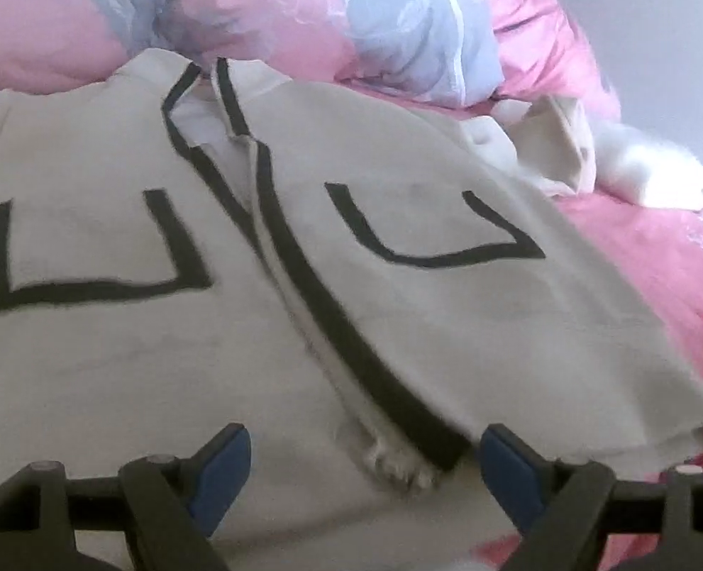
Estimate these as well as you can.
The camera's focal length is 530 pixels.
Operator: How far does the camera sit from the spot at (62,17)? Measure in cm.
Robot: approximately 45.9 cm
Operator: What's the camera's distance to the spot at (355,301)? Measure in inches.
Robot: approximately 10.1 in
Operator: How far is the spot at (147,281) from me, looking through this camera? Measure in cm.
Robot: approximately 25.5 cm
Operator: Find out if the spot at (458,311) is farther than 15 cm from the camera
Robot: yes
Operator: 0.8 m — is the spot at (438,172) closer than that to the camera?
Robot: yes
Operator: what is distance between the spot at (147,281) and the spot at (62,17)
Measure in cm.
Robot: approximately 41.0 cm
